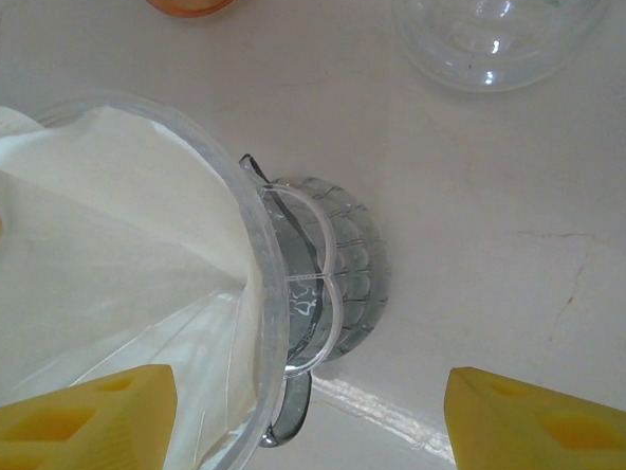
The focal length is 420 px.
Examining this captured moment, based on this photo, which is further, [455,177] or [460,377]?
[455,177]

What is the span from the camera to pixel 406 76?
24.5 centimetres

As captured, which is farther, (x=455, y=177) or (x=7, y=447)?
(x=455, y=177)

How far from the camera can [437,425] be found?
0.785ft

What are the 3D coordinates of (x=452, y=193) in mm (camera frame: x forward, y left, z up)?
(237, -79, 24)

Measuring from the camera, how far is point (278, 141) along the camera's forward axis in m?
0.27

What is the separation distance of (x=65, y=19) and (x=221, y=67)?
14.9 centimetres

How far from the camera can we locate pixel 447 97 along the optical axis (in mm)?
238

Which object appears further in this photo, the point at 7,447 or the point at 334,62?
the point at 334,62

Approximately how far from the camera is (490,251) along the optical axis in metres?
0.23

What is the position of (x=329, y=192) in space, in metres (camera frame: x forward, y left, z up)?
(0.252, -0.010, 0.026)

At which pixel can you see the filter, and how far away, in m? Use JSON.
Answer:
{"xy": [95, 260], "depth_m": 0.132}

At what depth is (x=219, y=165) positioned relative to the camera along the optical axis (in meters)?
0.09

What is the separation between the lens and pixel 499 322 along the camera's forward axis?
23.0 cm

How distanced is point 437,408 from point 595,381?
0.08 m

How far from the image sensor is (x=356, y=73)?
0.831ft

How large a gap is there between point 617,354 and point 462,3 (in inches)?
8.08

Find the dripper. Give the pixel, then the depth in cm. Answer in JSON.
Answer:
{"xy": [268, 292], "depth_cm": 8.7}

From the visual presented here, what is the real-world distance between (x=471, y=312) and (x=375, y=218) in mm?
76
